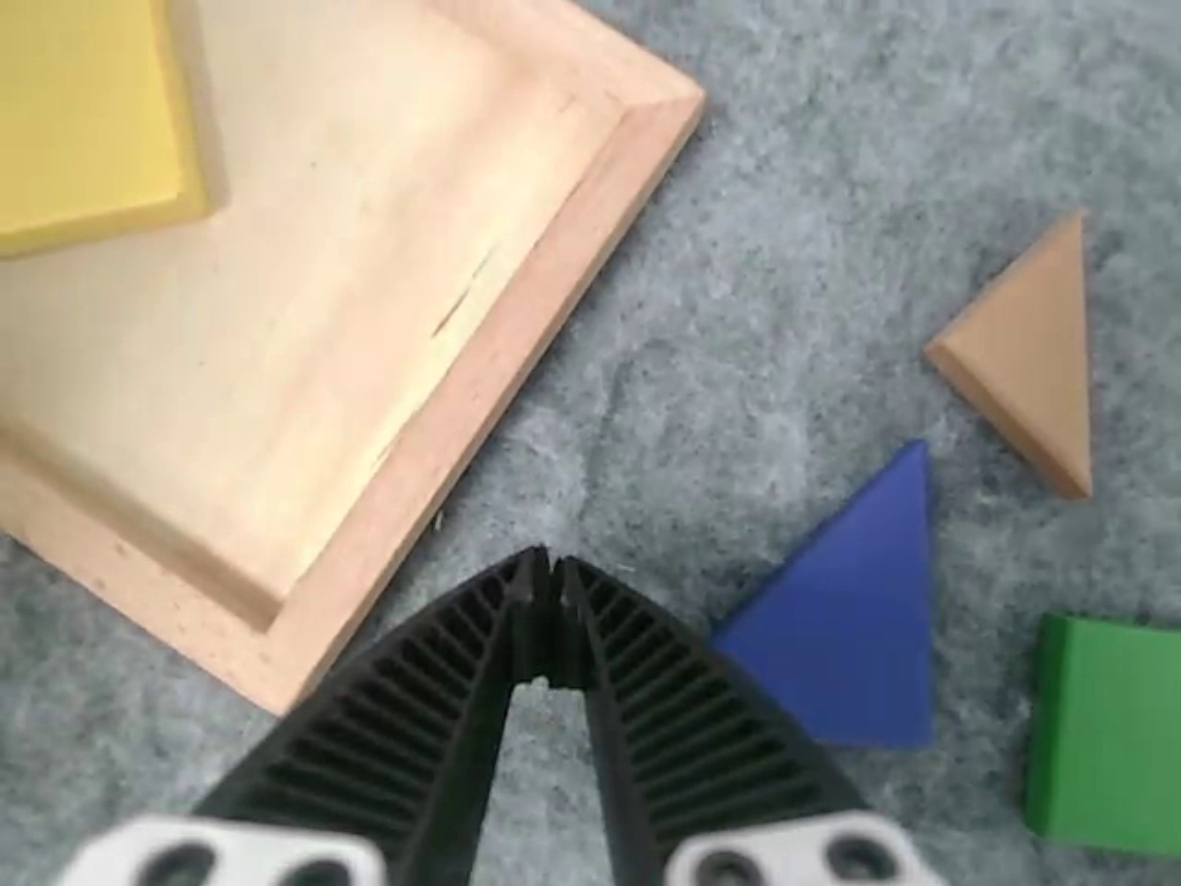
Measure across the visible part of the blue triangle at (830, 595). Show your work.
Physical span ≈ 2.8 cm
Edges: (753, 596), (930, 594)
Apparent span = √((930 − 753)² + (596 − 594)²) = 177 px
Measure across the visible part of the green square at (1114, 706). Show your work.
Physical span ≈ 3.6 cm
Edges: (1100, 846), (1123, 626)
Apparent span = √((1123 − 1100)² + (846 − 626)²) = 221 px
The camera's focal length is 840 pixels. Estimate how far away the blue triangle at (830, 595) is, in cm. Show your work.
Depth = focal length × physical span / apparent span = 840 × 2.8 / 177 = 13.3 cm
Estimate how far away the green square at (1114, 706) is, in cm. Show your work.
Depth = focal length × physical span / apparent span = 840 × 3.6 / 221 = 13.7 cm
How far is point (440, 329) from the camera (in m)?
0.145
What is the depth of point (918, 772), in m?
0.140
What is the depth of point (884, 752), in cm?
14.0
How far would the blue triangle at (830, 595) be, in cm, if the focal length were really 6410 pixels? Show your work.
Depth = focal length × physical span / apparent span = 6410 × 2.8 / 177 = 101.4 cm
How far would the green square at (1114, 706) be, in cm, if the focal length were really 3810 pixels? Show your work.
Depth = focal length × physical span / apparent span = 3810 × 3.6 / 221 = 62.1 cm
